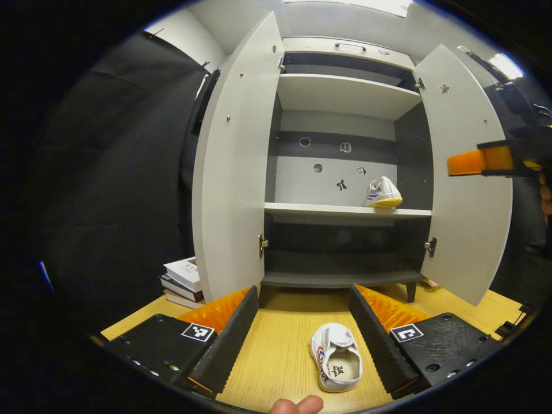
Of pixel (211, 329) and pixel (256, 187), which is a longer way from the camera? Answer: pixel (256, 187)
Of pixel (188, 305) and pixel (453, 259), which is a longer way from the camera? Answer: pixel (188, 305)
Of pixel (358, 73) and pixel (230, 156), which is a longer way from the camera? Answer: pixel (358, 73)
Give the depth of pixel (257, 190) relative to the camera. Round it. Answer: 38 centimetres
How far is pixel (256, 187) located from pixel (358, 73)? Round it. Answer: 64 centimetres
